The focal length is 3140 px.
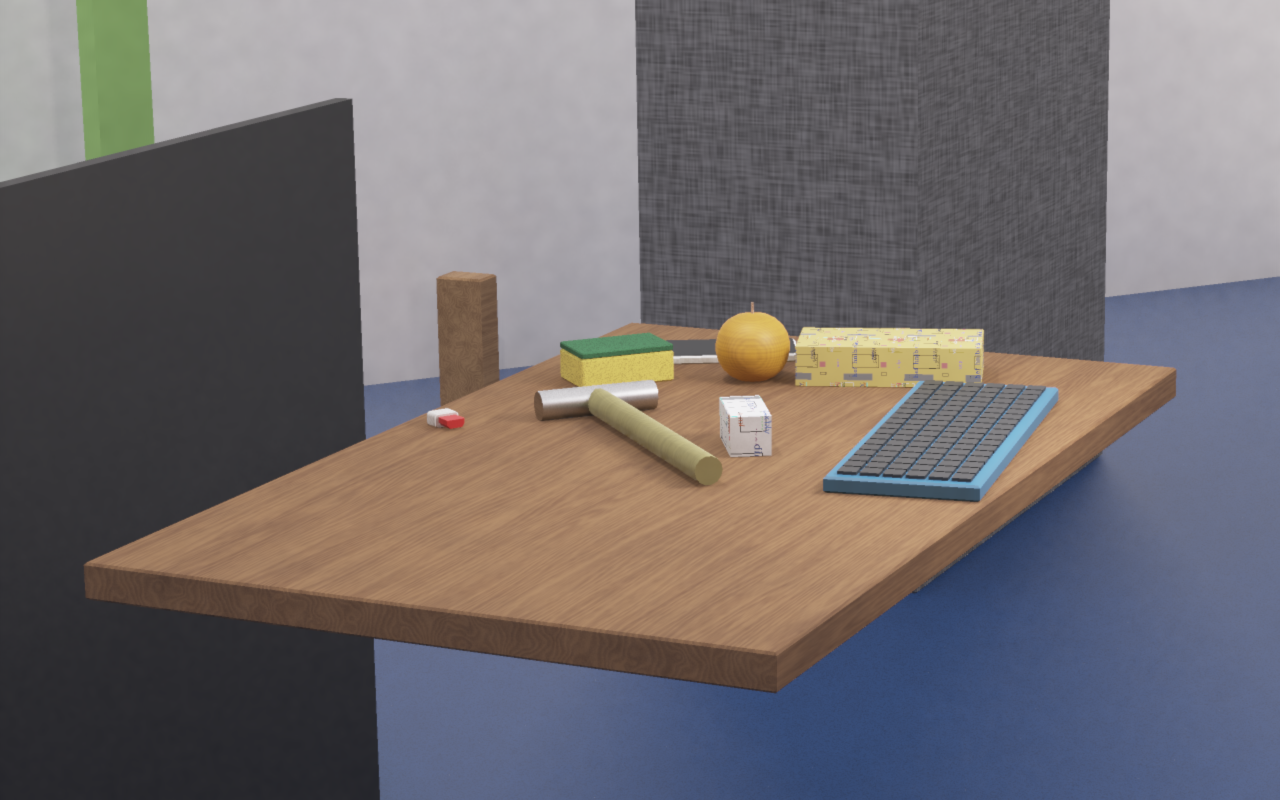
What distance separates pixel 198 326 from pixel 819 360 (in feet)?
2.073

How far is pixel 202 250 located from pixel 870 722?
123.9 cm

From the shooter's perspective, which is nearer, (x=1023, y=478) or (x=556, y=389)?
(x=1023, y=478)

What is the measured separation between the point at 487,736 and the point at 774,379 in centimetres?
109.6

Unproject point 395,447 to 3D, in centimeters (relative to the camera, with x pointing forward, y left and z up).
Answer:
(273.5, 21.3, -4.1)

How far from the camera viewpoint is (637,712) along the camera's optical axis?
3996 mm

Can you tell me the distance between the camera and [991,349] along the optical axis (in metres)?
4.672

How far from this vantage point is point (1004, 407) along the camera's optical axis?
108.89 inches

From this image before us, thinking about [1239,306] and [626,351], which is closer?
[626,351]

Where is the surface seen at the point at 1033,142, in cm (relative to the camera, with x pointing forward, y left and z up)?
(476.5, -59.8, 39.1)

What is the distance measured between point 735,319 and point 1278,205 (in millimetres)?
3922

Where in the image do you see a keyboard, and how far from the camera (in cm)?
(943, 441), 265.1 cm

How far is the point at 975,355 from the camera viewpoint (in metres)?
2.904

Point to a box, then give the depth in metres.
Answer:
[745, 426], 2.672 metres

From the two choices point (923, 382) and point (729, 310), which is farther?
point (729, 310)

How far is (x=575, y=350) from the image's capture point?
2.941 m

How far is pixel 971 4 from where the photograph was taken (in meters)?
4.468

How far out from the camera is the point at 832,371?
115.20 inches

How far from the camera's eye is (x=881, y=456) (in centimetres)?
260.8
